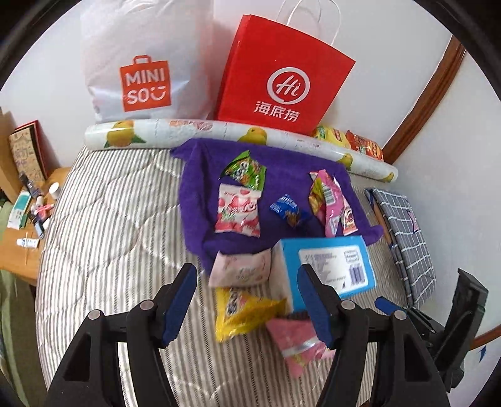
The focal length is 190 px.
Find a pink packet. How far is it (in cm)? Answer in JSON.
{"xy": [232, 270], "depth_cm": 21.2}
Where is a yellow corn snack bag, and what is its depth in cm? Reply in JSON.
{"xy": [242, 311], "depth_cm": 18.7}
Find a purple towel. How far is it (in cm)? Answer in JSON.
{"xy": [206, 157], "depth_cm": 32.2}
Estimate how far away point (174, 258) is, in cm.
23.4
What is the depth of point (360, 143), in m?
0.521
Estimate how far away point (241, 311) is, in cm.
18.7
